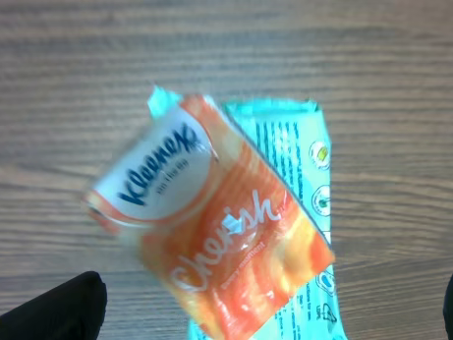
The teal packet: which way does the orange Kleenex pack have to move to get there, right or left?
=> Right.
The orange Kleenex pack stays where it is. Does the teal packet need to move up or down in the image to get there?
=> Down.
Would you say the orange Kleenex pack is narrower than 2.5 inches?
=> Yes.
